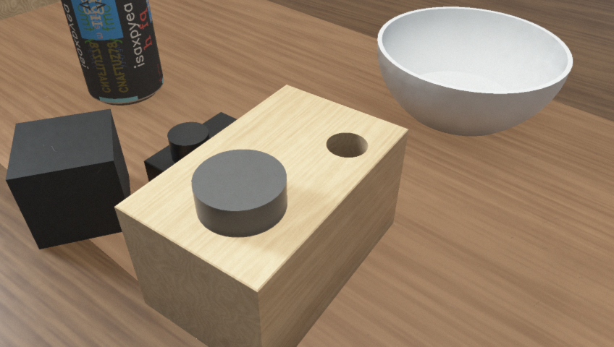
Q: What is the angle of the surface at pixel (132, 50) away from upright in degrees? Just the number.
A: 0
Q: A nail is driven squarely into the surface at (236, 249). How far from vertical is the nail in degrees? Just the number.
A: 0
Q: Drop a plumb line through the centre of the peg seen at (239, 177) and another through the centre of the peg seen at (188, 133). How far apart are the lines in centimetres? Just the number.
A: 9.7
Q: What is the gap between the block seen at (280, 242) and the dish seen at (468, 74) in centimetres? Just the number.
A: 7.1
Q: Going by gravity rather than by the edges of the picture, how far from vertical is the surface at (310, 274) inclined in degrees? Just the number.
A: 0
